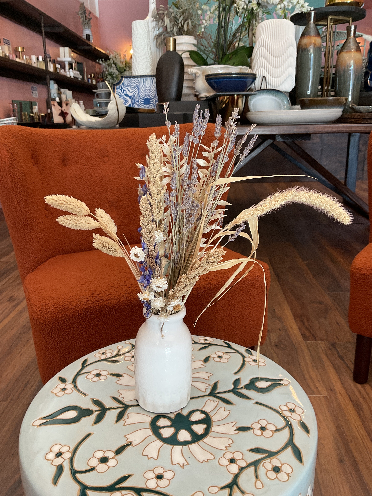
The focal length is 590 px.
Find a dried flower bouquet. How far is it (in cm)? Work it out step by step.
Pixel: (186, 213)
Edge pixels: (102, 251), (330, 196)
Apparent span = √((330 - 102)² + (251 - 196)²) = 235 px
Actual span ≈ 37.6 cm
Distance from the camera = focal length · actual span / apparent span = 590 · 37.6 / 235 = 94.4 cm
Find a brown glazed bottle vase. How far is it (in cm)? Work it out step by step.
Pixel: (308, 60)
Edge pixels: (305, 97), (312, 10)
Apparent span = √((312 - 305)² + (97 - 10)²) = 87 px
Actual span ≈ 32.1 cm
Distance from the camera = focal length · actual span / apparent span = 590 · 32.1 / 87 = 217.7 cm
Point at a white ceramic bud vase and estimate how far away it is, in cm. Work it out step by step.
Pixel: (163, 363)
Edge pixels: (161, 412), (169, 316)
Apparent span = √((169 - 161)² + (412 - 316)²) = 96 px
Actual span ≈ 16.0 cm
Distance from the camera = focal length · actual span / apparent span = 590 · 16.0 / 96 = 98.3 cm
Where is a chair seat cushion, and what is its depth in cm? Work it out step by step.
Pixel: (115, 306)
Edge pixels: (29, 310), (264, 300)
Apparent span = √((264 - 29)² + (310 - 300)²) = 235 px
Actual span ≈ 51.9 cm
Distance from the camera = focal length · actual span / apparent span = 590 · 51.9 / 235 = 130.3 cm
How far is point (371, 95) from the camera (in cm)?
253.3
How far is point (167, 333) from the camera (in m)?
0.966
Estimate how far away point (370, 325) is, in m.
1.357
